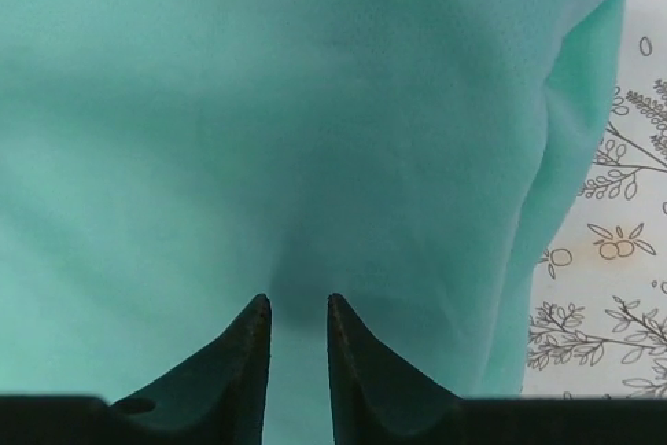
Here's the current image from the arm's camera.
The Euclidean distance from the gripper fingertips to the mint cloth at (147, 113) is 7 cm.
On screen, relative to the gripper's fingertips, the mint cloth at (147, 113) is higher.
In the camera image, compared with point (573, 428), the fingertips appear higher.
